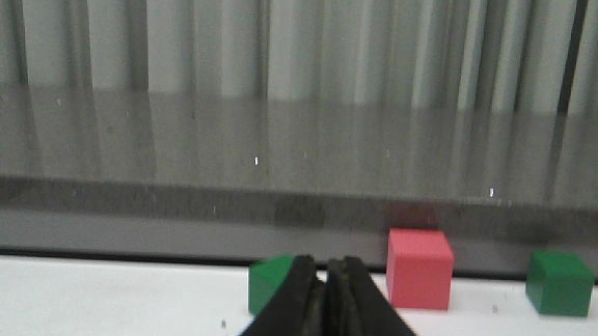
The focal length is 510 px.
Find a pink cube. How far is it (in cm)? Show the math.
Position in the image: (420, 257)
Opposite edges: (417, 307), (421, 230)
Span in pixels = √((421 − 417)² + (307 − 230)²) = 77 px
Real span ≈ 8.3 cm
Depth = focal length × real span / span in pixels = 510 × 8.3 / 77 = 55.0 cm
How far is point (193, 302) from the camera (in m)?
0.516
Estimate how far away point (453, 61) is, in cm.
115.6
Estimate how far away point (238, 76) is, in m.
1.150
